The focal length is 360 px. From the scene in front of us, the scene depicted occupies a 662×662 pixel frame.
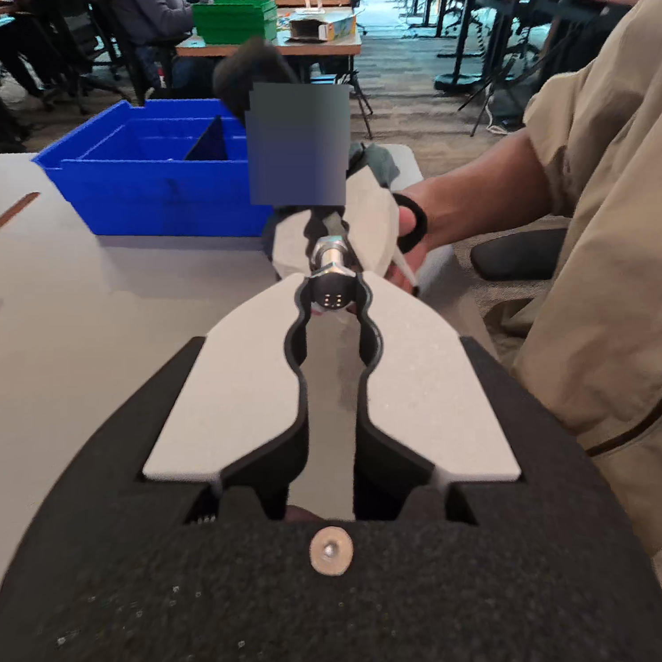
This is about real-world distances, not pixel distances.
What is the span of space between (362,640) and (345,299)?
98 millimetres

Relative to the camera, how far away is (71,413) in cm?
28.9

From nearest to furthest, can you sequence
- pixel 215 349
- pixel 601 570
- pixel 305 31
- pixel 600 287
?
pixel 601 570 → pixel 215 349 → pixel 600 287 → pixel 305 31

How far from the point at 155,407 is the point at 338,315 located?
0.28 m

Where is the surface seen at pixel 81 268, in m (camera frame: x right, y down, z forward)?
(-0.285, -0.073, 0.409)

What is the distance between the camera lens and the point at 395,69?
3.70 meters

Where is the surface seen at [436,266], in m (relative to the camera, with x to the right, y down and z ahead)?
(0.119, -0.074, 0.397)

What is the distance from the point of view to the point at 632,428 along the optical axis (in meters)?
0.27

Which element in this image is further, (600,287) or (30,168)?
(30,168)

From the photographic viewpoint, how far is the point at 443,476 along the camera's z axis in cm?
6.4

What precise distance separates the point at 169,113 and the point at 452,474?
62.3 centimetres

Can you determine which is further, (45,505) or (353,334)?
(353,334)

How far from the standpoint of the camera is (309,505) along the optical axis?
0.24m

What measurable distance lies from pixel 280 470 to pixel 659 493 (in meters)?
0.30

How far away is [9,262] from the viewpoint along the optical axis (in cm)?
41.9

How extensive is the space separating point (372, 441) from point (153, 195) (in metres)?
0.42

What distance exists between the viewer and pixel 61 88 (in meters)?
3.11

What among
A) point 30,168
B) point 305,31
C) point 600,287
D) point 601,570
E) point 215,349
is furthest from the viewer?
point 305,31

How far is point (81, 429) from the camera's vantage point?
28.0 centimetres

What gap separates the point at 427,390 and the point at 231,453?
42mm

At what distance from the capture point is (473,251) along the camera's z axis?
1.588ft

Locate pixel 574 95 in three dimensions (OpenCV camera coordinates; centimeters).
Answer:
(23.2, -22.5, 31.9)
